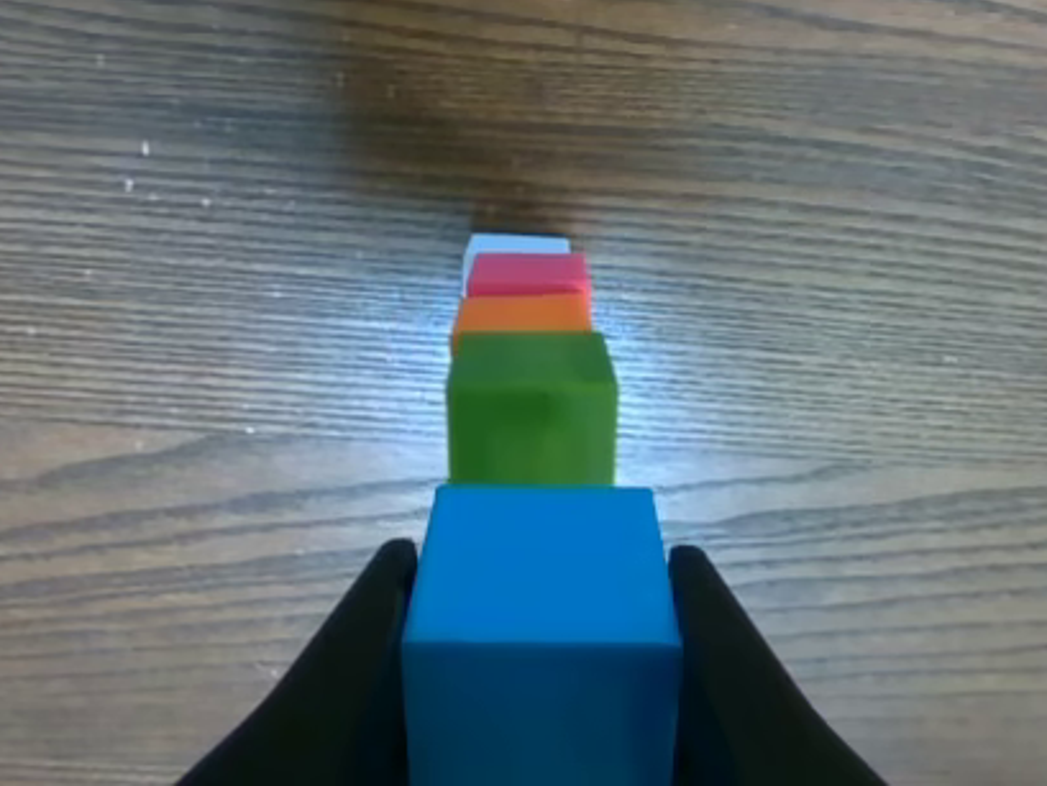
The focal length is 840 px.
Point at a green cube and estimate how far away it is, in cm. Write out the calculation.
Position in the image: (531, 377)
Edge pixels: (449, 409), (615, 409)
Apparent size = 615 − 449 = 166 px
Physical size ≈ 2.6 cm
Depth = focal length × physical size ÷ apparent size = 840 × 2.6 ÷ 166 = 13.2 cm
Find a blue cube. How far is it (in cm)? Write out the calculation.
Position in the image: (543, 643)
Edge pixels: (403, 636), (677, 636)
Apparent size = 677 − 403 = 274 px
Physical size ≈ 2.4 cm
Depth = focal length × physical size ÷ apparent size = 840 × 2.4 ÷ 274 = 7.4 cm
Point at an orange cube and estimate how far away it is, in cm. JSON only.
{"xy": [559, 311], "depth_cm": 15.8}
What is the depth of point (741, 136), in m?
0.215
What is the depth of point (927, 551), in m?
0.250
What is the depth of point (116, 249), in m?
0.223
